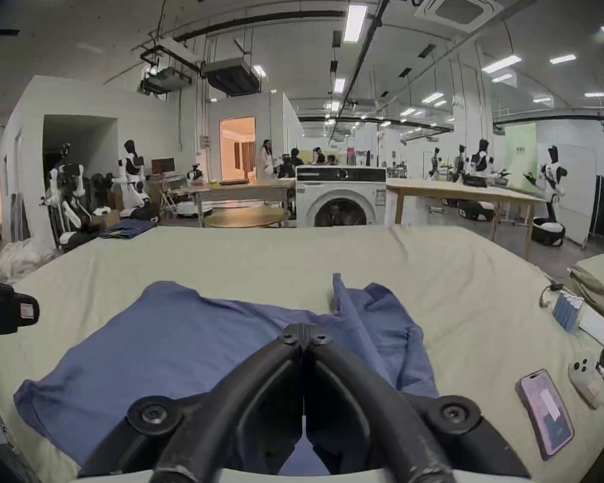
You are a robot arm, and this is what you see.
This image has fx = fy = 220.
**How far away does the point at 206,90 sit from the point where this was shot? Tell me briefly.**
The z-distance from the camera to the point at 206,90 is 503.6 centimetres.

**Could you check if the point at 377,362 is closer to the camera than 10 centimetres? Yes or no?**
No.

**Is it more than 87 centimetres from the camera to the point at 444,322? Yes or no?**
No.

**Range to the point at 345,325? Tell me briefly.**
Seen from the camera, the point at 345,325 lies at a depth of 33.6 centimetres.

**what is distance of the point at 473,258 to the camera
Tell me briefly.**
The z-distance from the camera to the point at 473,258 is 59.2 centimetres.

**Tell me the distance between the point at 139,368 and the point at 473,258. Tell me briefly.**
The straight-line distance between the point at 139,368 and the point at 473,258 is 92.9 centimetres.

